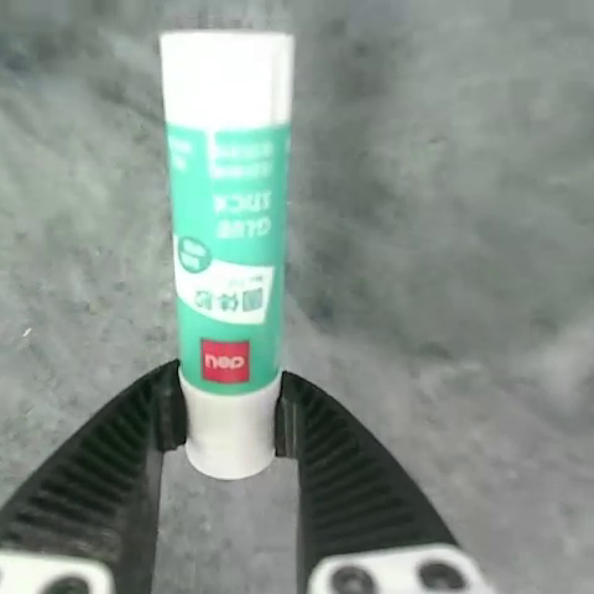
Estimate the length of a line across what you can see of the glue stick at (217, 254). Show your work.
Real size: about 2.1 cm
Endpoints: (173, 254), (285, 254)
Size in pixels = 285 - 173 = 112 px
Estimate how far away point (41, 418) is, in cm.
17.9
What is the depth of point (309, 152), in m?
0.15
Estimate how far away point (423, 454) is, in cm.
18.4
